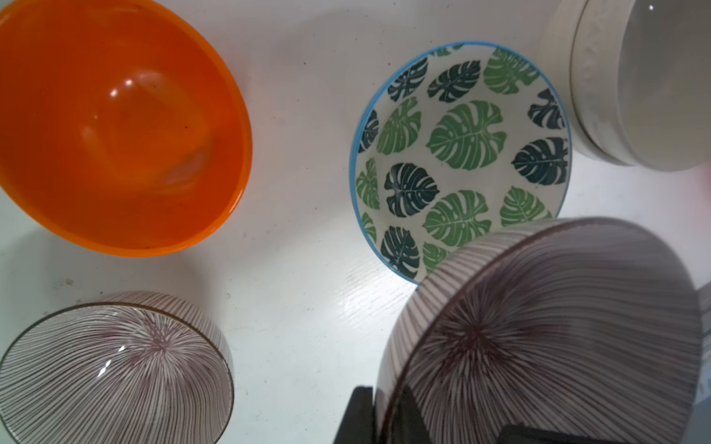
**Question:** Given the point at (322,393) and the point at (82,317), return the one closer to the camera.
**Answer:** The point at (82,317) sits closer.

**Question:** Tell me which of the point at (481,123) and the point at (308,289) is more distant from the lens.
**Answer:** The point at (308,289) lies farther out.

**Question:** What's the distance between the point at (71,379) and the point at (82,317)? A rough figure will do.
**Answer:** About 4 centimetres apart.

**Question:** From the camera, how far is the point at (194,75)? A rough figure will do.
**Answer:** I'd estimate 18 centimetres.

